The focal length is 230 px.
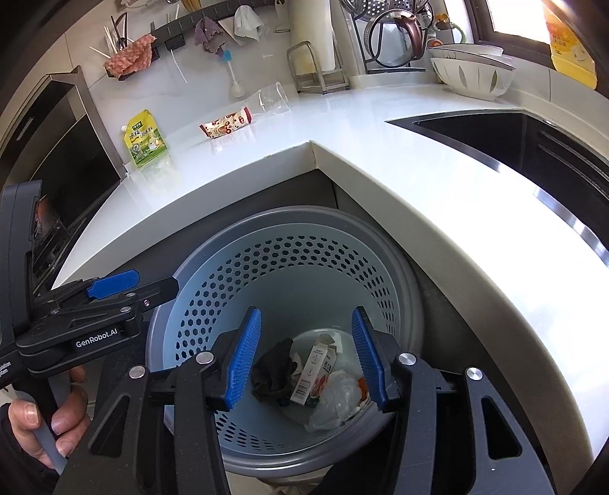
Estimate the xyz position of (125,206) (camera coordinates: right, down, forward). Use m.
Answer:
(-0.307, -0.091, 0.307)

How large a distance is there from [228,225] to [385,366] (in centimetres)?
25.4

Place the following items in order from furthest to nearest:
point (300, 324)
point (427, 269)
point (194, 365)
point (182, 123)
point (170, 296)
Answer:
point (182, 123) → point (300, 324) → point (170, 296) → point (427, 269) → point (194, 365)

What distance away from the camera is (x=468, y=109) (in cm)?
24.9

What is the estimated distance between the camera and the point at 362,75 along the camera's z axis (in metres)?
0.460

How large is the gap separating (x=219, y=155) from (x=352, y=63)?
1.522 feet

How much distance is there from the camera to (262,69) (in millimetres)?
574

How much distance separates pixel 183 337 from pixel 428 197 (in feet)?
0.930

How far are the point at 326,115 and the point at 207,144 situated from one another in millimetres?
246

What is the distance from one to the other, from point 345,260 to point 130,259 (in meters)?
0.279

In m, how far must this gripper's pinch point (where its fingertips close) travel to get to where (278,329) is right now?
0.285

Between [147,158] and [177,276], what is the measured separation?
62.5 centimetres

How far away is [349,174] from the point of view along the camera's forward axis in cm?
18.2

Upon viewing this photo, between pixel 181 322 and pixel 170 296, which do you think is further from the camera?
pixel 181 322

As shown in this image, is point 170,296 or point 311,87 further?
point 311,87

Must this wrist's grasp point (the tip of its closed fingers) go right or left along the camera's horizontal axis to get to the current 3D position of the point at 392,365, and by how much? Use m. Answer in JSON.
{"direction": "right", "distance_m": 0.030}

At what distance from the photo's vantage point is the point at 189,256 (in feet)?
0.855

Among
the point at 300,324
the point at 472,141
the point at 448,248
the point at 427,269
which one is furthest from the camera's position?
the point at 300,324

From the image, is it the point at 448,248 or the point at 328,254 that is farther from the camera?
the point at 328,254

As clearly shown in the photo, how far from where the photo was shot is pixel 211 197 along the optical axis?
242mm

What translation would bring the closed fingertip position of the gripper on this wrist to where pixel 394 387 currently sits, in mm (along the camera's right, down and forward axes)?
(29, 6, -62)

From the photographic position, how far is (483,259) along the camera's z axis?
84 millimetres

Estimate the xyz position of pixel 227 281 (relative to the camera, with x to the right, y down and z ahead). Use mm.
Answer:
(-107, 29, 306)

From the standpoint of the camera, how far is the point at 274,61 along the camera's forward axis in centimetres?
56.4

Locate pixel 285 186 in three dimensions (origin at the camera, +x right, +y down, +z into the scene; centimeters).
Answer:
(-2.4, -8.7, 26.9)

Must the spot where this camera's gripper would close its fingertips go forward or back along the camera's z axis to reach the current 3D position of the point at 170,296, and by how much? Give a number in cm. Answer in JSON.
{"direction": "forward", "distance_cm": 3.3}

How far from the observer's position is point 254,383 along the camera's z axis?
12.81 inches
